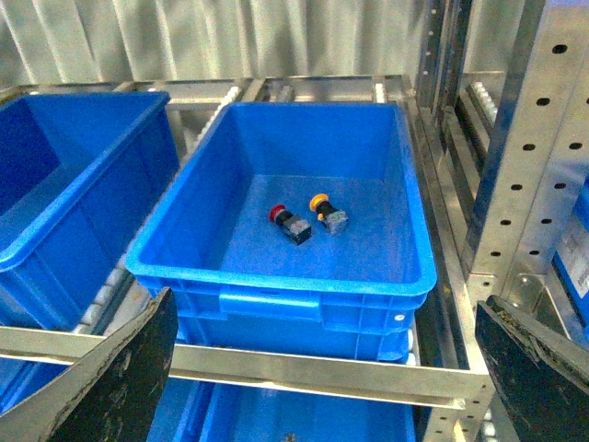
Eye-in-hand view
> distance camera the point at [493, 209]
In inches, please. Round it.
16 inches
> Identify the one closer to the camera: the point at [444, 64] or the red button at pixel [281, 216].
the red button at pixel [281, 216]
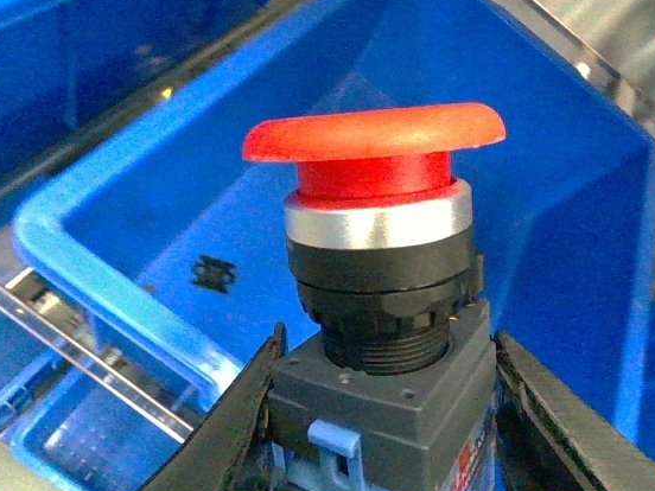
> distance camera the point at [481, 459]
In inches, please. Round it.
3 inches
> Identify the one closer to the camera: the red button at pixel [375, 145] or the point at [495, 355].
the red button at pixel [375, 145]
